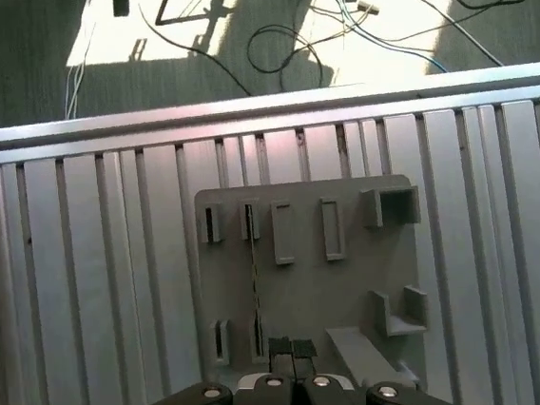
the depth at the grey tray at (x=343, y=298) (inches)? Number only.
14.0
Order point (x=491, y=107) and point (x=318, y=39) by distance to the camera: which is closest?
point (x=491, y=107)
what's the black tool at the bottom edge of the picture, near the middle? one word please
gripper
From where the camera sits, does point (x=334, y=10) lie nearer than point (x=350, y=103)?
no
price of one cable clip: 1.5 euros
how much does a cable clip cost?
1.5 euros
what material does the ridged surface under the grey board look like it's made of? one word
metal
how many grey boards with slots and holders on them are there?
just one
